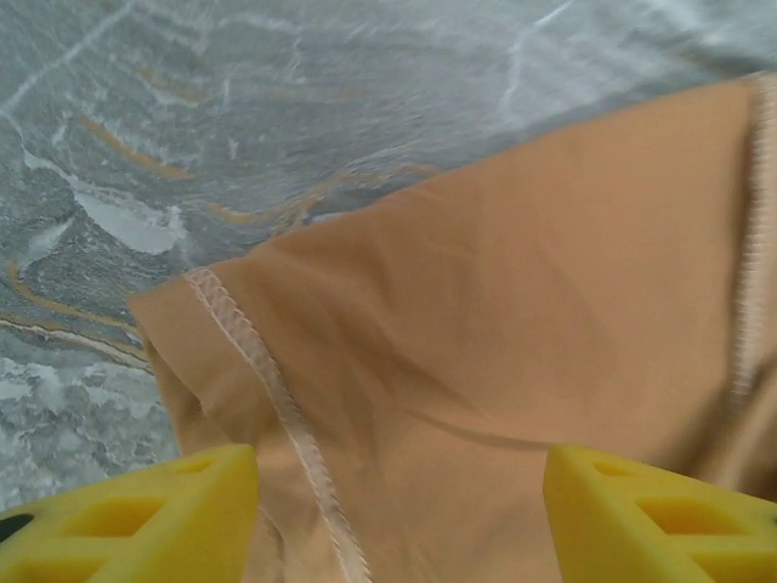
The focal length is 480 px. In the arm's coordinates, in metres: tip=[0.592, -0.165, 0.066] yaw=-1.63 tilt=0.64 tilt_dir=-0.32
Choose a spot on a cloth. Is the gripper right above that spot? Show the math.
Cloth: pixel (571, 288)
Going straight down, the gripper lands at: (377, 446)
Offset right in the image ≈ 0.057 m
Offset up in the image ≈ 0.044 m
Image right, in the arm's axes = (cos(yaw), sin(yaw)) = (cos(-1.63), sin(-1.63)) = (-0.059, -0.998)
Image up, in the arm's axes = (-sin(yaw), cos(yaw)) = (0.998, -0.059)
Move = offset right × image right + offset up × image up = 0.057 × (-0.059, -0.998) + 0.044 × (0.998, -0.059) = (0.041, -0.059) m
Goal = tip + move = (0.592, -0.165) + (0.041, -0.059) = (0.633, -0.224) m
Distance to move = √(0.041² + (-0.059)²) = 0.072 m
Lined up (within 0.02 m)? 0.072 ≥ 0.02, so no
